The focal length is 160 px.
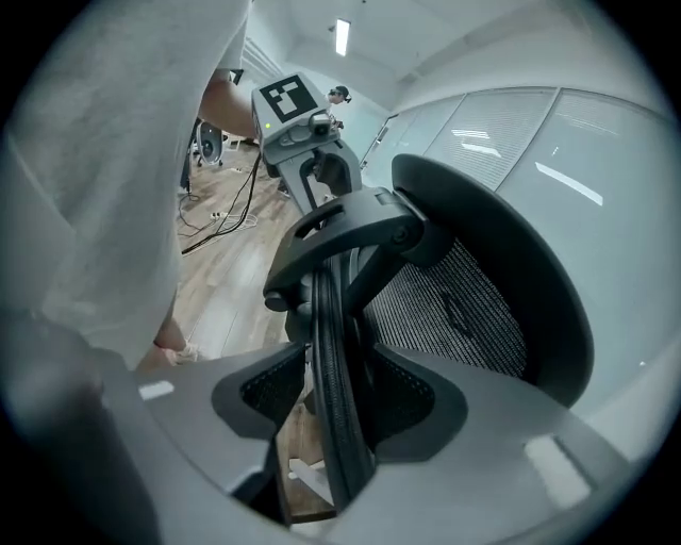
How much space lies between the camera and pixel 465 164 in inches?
36.63

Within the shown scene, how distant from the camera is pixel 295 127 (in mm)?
156

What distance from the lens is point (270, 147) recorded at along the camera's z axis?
0.17 m

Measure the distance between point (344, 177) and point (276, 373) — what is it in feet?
0.78

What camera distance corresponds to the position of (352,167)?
0.21 m

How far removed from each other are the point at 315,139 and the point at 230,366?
0.793 ft

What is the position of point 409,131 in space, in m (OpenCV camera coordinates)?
(1.033, -2.102, 1.931)

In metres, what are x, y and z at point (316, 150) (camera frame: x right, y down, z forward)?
(-0.035, -0.158, 0.188)

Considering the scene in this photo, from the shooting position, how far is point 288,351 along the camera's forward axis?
7.8 centimetres

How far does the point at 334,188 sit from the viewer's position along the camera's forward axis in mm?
246

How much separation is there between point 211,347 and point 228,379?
1118 mm

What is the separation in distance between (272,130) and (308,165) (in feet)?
0.21

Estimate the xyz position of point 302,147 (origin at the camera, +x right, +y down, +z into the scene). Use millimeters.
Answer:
(-51, -155, 176)

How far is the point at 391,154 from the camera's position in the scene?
2.28 m

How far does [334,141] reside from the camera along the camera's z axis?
18.7 centimetres

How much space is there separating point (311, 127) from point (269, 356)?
23.4cm

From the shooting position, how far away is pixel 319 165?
0.701 ft
